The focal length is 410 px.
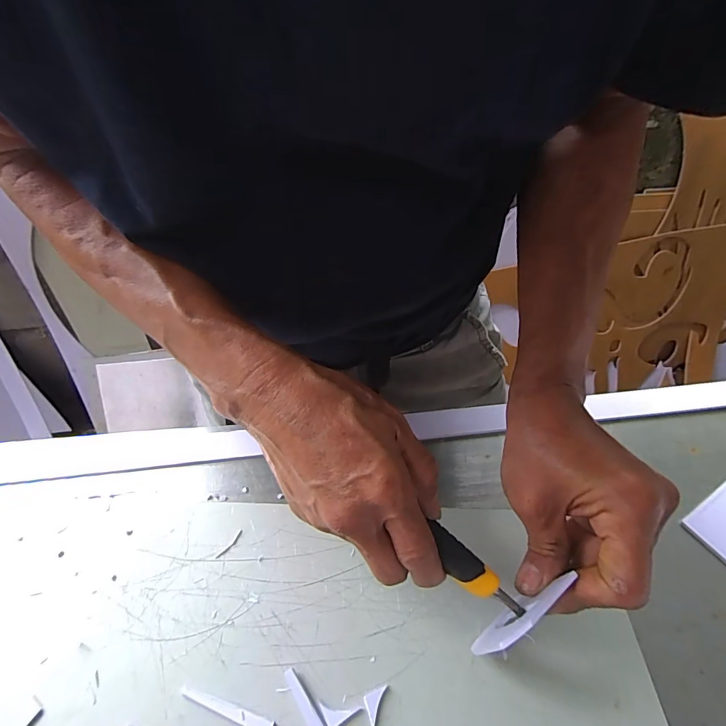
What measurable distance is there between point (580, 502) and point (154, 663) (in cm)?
27.0

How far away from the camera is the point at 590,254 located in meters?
0.271

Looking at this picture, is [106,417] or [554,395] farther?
[106,417]

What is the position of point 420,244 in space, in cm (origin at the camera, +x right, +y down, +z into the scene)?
(3.8, -7.9, 27.8)

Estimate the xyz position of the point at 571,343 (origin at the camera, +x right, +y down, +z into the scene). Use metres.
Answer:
(0.131, -0.012, 0.260)

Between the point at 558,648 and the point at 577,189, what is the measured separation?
29.6 cm

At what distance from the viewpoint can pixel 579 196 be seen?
275 millimetres

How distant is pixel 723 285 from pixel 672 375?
0.930 feet

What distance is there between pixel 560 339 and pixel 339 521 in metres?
0.174

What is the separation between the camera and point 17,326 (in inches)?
39.40

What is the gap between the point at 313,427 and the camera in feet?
0.697

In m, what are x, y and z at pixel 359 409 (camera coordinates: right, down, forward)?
(-0.002, 0.025, 0.216)

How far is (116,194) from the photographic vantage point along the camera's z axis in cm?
22.8

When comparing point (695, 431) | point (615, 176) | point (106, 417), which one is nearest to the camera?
point (615, 176)

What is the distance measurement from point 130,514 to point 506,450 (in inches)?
11.11

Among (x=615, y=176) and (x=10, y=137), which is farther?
(x=615, y=176)

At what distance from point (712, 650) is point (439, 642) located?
0.574 feet

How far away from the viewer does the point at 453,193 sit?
0.262 meters

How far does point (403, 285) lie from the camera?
290mm

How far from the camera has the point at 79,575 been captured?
0.281 meters

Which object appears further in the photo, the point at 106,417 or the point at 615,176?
the point at 106,417

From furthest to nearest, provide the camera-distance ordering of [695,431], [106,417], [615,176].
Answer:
[106,417] > [695,431] > [615,176]

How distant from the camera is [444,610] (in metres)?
0.270
